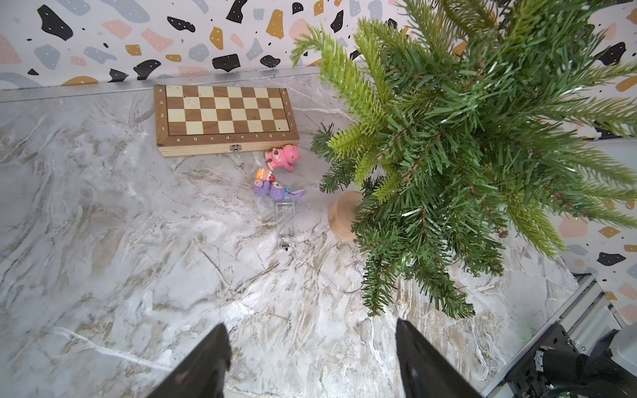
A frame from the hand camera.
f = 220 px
end effector lateral offset to the pink toy bear (mm; count right as positive): -61
left or right from the gripper to the purple toy at <273, 188>: left
the wooden chessboard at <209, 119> left-right relation to gripper: left
wrist cam up-down from the tool axis to the wooden chessboard (mm; positive means down): -40
